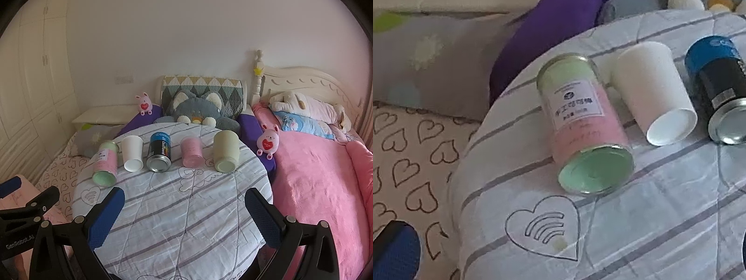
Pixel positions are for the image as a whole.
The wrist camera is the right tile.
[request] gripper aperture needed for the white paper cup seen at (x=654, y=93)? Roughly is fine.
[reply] 6 centimetres.
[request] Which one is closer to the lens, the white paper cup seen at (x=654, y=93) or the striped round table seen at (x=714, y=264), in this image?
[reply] The striped round table.
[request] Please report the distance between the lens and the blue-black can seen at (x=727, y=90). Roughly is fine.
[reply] 34 centimetres.
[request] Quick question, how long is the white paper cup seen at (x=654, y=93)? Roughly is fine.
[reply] 10 centimetres.
